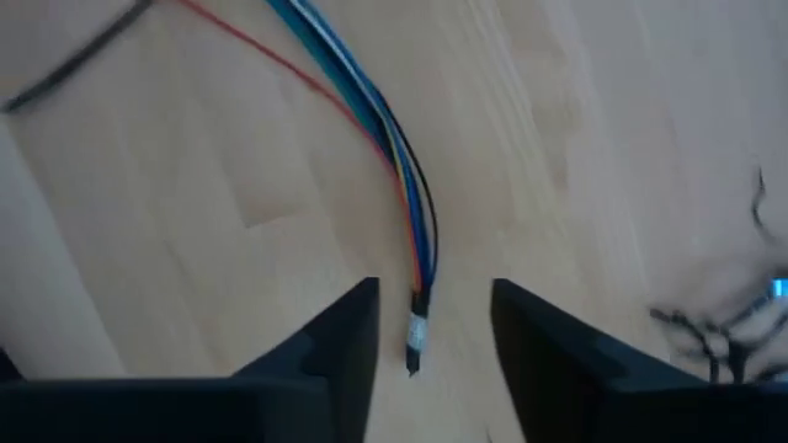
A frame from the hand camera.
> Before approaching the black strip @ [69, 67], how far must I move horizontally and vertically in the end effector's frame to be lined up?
You'd move 17.1 centimeters to the left and 6.0 centimeters up.
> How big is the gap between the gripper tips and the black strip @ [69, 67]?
It's 21.3 centimeters.
